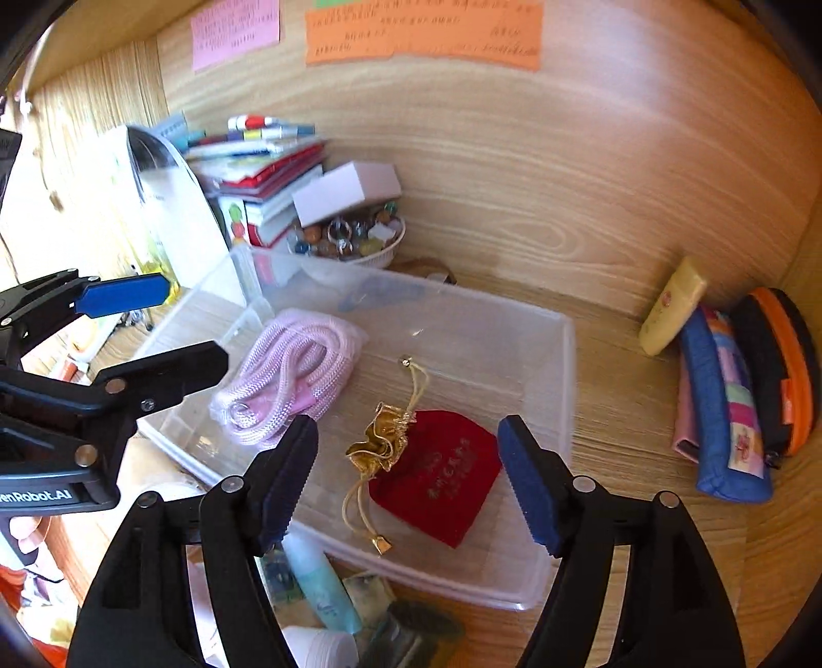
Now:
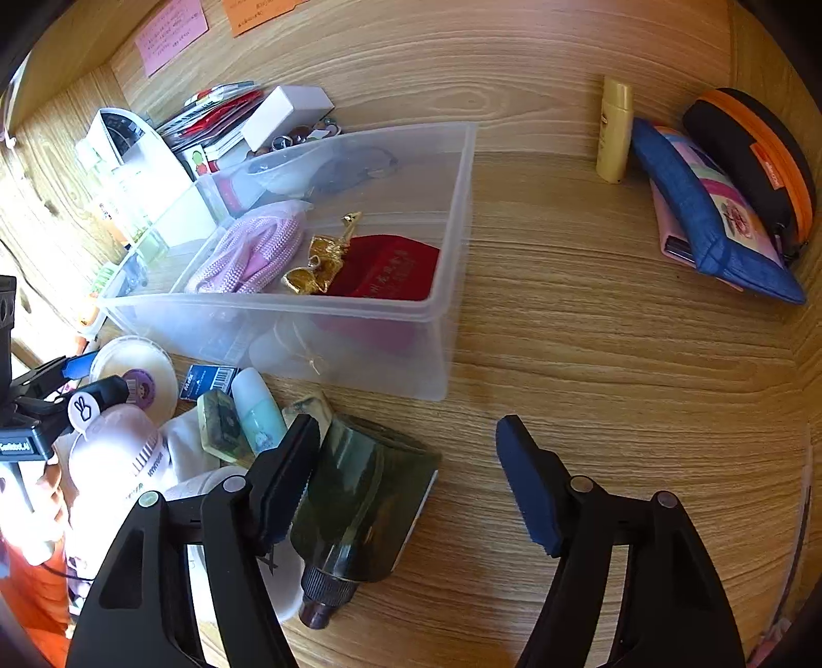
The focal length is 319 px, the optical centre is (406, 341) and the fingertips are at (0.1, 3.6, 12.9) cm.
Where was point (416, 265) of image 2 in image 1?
[479, 461]
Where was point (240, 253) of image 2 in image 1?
[288, 386]
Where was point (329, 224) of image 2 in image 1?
[382, 356]
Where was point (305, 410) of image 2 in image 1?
[368, 585]
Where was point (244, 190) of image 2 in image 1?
[281, 267]
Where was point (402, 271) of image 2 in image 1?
[465, 465]
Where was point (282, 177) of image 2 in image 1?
[333, 275]
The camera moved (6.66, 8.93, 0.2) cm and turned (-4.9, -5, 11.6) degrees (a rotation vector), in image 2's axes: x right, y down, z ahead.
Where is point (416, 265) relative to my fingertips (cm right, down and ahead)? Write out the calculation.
Same point in image 1: (479, 461)
Lens distortion: small
With the camera's turn undone = (479, 461) rotated by (4.9, 5, -11.6) degrees = (527, 414)
Disparity in y = 414 - 265 = 149 px
Pixels from centre = 414 - 341 = 73 px
Depth = (focal length × move down - pixels from centre × move ahead) / disparity = (319 × 8.93 - 73 × 0.2) / 149 = (2848.67 - 14.6) / 149 = 2834.07 / 149 = 19.0 cm
Right of the camera = (x - centre x) × depth / focal length = (416 - 406) × 19.0 / 319 = 0.6 cm
Down from the camera = (y - centre y) × depth / focal length = (265 - 341) × 19.0 / 319 = -4.5 cm
From the fingertips = (right, down, depth) - fingertips = (0.6, -4.5, 19.0) - (0.1, 3.6, 12.9) = (0.5, -8.1, 6.1) cm
Is that point where the fingertips would close? no
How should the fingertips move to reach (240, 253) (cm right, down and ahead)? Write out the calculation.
Same point in image 1: (288, 386)
Lens distortion: too large to triangulate
Depth by eye ≈ 20.8 cm
Right of the camera ≈ -12.4 cm
Down from the camera ≈ -6.6 cm
From the fingertips = (right, down, depth) - fingertips = (-12.4, -6.6, 20.8) - (0.1, 3.6, 12.9) = (-12.5, -10.2, 7.9) cm
Is that point where the fingertips would close? no
